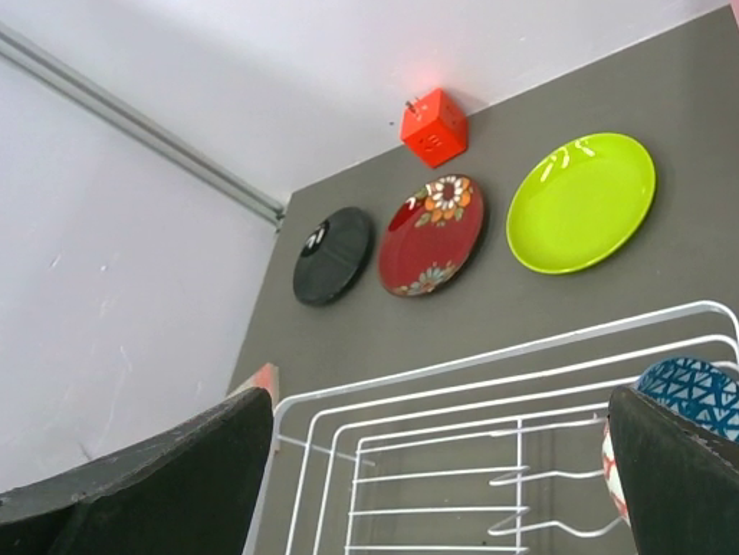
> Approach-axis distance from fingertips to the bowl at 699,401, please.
10.3 centimeters forward.
